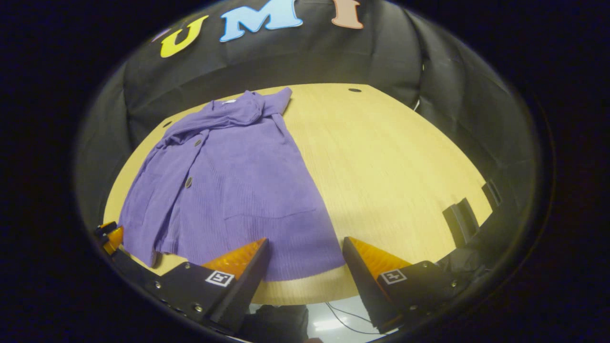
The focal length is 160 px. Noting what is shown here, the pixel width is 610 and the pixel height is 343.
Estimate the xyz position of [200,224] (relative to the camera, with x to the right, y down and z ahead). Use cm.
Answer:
(-12.5, 6.6, 14.2)

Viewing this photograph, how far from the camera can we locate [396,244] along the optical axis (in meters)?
0.128

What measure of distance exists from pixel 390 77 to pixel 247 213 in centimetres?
83.7

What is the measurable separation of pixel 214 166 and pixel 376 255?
24.2cm

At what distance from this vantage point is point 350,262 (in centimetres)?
11.0

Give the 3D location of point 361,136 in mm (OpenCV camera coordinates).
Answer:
(102, -81, 258)

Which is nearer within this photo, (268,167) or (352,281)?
(352,281)

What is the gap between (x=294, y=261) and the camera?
0.125 m

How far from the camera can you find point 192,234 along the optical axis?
13.2 centimetres

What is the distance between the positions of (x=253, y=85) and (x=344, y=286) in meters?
0.768

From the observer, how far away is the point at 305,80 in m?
0.564

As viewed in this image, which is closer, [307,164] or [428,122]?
[307,164]

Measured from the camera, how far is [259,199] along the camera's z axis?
0.169 metres

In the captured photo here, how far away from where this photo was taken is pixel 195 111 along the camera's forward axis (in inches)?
19.48

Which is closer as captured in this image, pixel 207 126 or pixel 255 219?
pixel 255 219

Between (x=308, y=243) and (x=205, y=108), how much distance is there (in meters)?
0.577

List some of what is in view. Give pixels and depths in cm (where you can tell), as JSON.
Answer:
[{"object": "black bracket", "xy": [460, 214]}, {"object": "garment", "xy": [238, 190], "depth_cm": 17.6}]

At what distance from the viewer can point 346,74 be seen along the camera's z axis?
0.552 meters
